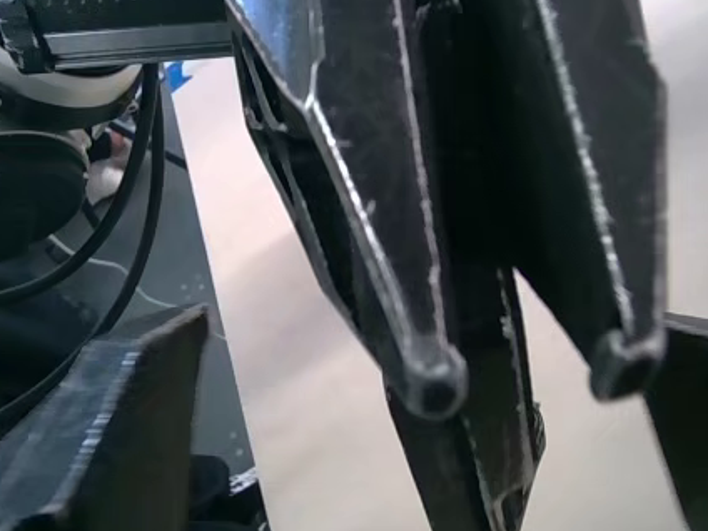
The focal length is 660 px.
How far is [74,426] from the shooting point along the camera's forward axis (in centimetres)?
6.6

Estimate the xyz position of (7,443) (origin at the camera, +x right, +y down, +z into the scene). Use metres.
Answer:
(-0.034, 0.017, 0.065)

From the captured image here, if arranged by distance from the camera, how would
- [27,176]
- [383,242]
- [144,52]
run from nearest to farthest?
[383,242], [144,52], [27,176]

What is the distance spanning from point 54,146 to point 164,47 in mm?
108

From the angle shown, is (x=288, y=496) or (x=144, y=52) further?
(x=288, y=496)

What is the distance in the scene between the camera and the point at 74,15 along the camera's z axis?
0.14 m

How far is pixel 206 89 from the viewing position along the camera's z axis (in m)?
0.48

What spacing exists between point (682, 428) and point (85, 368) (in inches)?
2.90

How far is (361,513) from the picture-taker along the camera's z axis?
233 mm

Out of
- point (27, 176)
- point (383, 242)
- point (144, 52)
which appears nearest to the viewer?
point (383, 242)

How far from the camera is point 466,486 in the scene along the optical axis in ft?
0.30

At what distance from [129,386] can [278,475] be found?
0.20 meters

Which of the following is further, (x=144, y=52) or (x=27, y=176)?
(x=27, y=176)

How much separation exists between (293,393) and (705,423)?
0.716 feet

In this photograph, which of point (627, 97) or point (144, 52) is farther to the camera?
point (144, 52)

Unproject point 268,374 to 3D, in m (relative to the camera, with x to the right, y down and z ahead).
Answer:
(-0.038, 0.049, 0.296)

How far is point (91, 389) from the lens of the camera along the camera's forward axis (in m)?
0.07

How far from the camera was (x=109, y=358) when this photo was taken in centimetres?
7.5

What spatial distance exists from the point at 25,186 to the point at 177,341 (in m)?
0.17

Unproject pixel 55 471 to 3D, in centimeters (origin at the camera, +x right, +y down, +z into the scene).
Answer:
(-2.8, 1.9, 6.1)

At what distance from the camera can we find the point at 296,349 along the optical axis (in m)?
0.30

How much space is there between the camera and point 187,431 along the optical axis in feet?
0.30

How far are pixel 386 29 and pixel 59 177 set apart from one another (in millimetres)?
205
